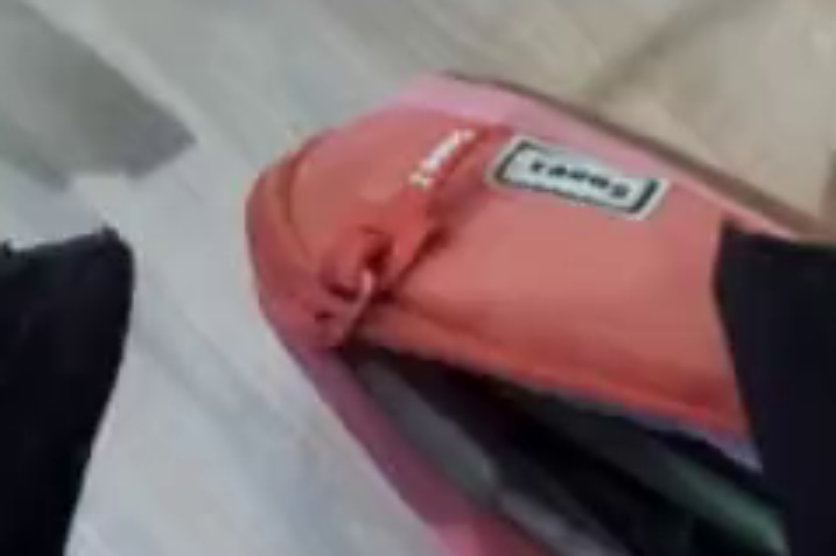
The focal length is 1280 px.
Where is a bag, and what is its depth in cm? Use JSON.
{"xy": [480, 232], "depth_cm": 24.9}
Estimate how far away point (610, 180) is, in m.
0.269
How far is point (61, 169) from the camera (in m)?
0.372
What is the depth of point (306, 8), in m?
0.337
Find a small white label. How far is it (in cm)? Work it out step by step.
Location: (533, 169)
Opposite edges: (501, 158), (660, 198)
Apparent size = sqrt((660 - 501)^2 + (198 - 158)^2) = 164 px
Real size: about 3.5 cm
Depth = focal length * real size / apparent size = 1280 * 3.5 / 164 = 27.3 cm
